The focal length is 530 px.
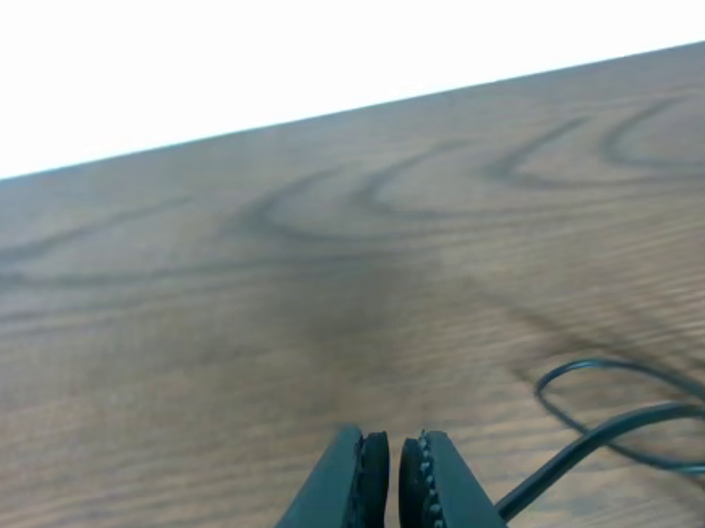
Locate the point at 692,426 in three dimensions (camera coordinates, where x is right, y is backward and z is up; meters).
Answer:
(0.206, -0.300, -0.099)

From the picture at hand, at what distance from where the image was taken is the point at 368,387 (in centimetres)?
33.5

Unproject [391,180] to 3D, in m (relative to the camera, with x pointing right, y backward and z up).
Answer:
(0.032, -0.419, 0.066)

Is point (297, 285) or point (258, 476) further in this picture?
point (297, 285)

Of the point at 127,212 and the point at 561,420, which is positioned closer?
the point at 561,420

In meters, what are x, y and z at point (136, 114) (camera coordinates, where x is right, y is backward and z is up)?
(-0.170, -0.433, 0.119)

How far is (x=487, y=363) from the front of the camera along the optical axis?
1.097ft

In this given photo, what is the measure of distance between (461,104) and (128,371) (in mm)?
335

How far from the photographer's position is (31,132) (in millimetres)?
432

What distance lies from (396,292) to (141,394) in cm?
18.0

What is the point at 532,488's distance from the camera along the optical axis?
0.293 metres

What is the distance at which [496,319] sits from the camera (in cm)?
35.0

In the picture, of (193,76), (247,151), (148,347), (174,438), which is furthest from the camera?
(247,151)

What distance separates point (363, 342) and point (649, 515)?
0.196 m

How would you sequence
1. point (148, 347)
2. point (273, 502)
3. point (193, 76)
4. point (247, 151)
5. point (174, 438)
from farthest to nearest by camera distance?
point (247, 151)
point (193, 76)
point (148, 347)
point (174, 438)
point (273, 502)

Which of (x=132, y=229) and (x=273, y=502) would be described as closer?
(x=273, y=502)

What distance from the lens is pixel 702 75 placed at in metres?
0.447

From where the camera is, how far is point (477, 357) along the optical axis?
1.108 feet

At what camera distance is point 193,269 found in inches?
15.51

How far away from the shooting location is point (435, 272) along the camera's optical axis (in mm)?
373

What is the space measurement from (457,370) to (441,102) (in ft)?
0.797

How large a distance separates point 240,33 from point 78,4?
10.2 centimetres

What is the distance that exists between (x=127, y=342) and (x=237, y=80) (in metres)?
0.214
